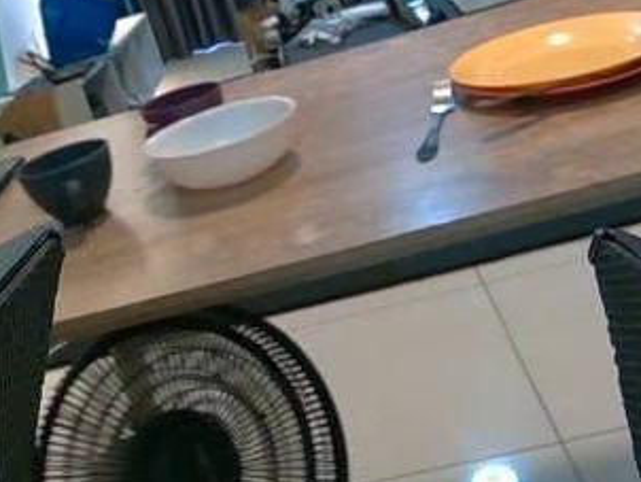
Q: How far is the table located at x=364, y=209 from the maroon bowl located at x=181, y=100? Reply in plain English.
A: The table located at x=364, y=209 and the maroon bowl located at x=181, y=100 sit about 348 mm from each other.
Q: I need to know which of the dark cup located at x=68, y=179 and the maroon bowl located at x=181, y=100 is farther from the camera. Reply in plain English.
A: Depth comparison of the dark cup located at x=68, y=179 and the maroon bowl located at x=181, y=100: the farther is the maroon bowl.
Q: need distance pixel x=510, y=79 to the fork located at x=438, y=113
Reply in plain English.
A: A string stretched from pixel x=510, y=79 to the fork located at x=438, y=113 would measure 68 mm.
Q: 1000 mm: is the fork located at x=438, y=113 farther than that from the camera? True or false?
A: false
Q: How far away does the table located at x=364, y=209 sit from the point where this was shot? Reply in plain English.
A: The range from the camera to the table located at x=364, y=209 is 617 mm.
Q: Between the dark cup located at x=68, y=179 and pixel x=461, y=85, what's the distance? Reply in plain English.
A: The 3D distance between the dark cup located at x=68, y=179 and pixel x=461, y=85 comes to 356 mm.
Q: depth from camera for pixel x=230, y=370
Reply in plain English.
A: Looking through the camera, pixel x=230, y=370 is about 818 mm away.
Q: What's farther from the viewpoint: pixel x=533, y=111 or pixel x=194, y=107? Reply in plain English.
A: When pixel x=533, y=111 and pixel x=194, y=107 are compared by camera distance, the farther is pixel x=194, y=107.
